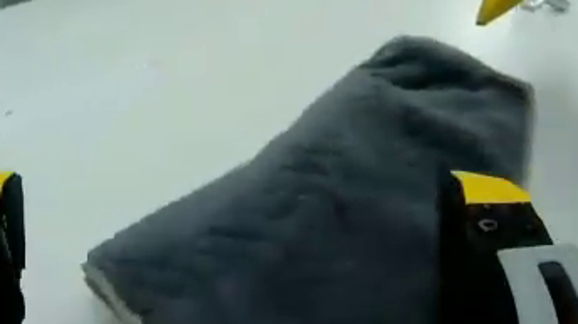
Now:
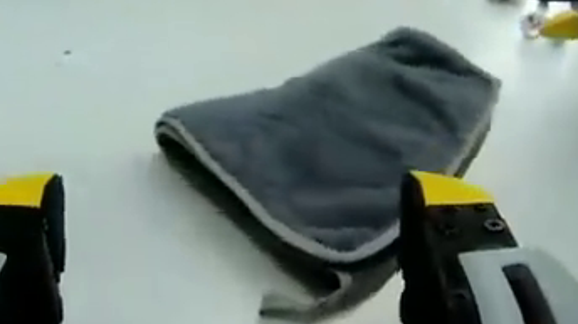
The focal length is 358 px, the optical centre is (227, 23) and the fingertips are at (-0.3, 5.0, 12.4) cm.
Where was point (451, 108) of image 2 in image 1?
[489, 147]
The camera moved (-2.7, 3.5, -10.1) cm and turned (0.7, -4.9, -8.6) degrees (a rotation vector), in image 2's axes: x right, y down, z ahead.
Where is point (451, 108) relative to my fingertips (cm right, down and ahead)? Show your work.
Match in image 1: (489, 147)
Lens distortion: too large to triangulate
Depth ≈ 26.3 cm
Right of the camera ≈ 19.6 cm
Down from the camera ≈ 7.5 cm
Offset = (right, down, depth) − fingertips = (19.6, 7.5, 26.3) − (-0.3, 5.0, 12.4) = (19.9, 2.5, 13.9) cm
Would closing now pinch that exact spot? no
